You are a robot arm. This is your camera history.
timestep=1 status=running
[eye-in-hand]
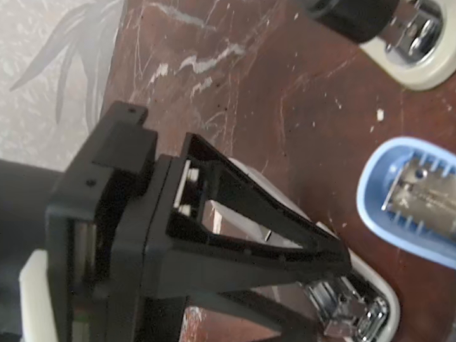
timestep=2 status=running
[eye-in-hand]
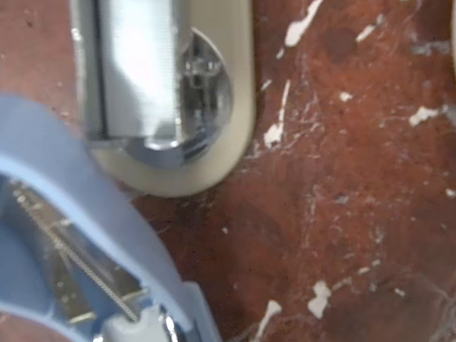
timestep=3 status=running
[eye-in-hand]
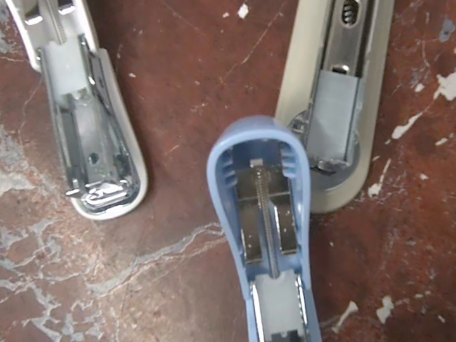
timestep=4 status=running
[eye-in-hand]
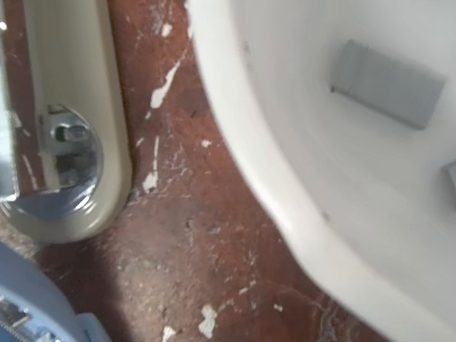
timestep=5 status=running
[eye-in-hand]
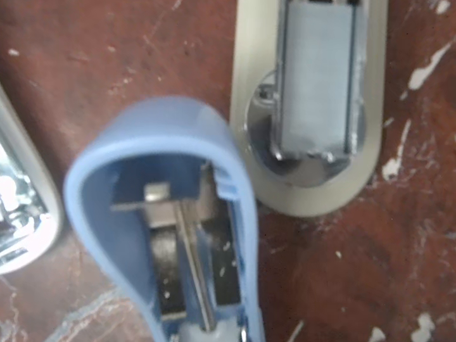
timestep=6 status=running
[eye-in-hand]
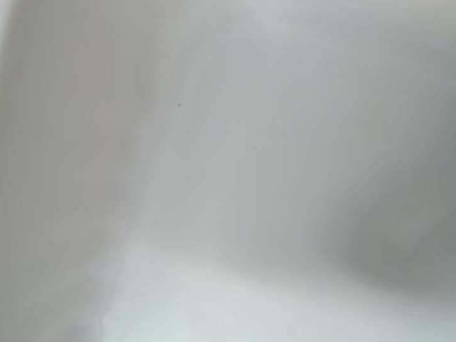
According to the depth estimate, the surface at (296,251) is 5.5 in from the camera.
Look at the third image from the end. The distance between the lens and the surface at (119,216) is 5.0 in.
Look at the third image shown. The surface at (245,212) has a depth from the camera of 5.2 in.
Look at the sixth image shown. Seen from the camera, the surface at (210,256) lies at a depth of 5.7 in.
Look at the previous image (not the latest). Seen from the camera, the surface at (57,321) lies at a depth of 4.7 in.
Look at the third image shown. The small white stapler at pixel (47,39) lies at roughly 6.1 in from the camera.
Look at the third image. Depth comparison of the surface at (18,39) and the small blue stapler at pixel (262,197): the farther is the surface at (18,39).
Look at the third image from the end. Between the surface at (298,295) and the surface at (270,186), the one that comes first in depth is the surface at (270,186).
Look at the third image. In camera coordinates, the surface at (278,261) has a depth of 5.5 in.
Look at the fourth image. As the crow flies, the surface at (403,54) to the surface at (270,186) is 3.1 in.
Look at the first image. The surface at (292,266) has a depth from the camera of 5.9 in.
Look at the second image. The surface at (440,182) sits 3.9 in from the camera.
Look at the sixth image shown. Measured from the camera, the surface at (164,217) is 5.7 in away.
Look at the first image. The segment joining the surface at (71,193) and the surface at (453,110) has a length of 5.2 in.
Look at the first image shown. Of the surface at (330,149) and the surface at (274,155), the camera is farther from the surface at (274,155).
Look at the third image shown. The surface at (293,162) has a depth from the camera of 4.8 in.
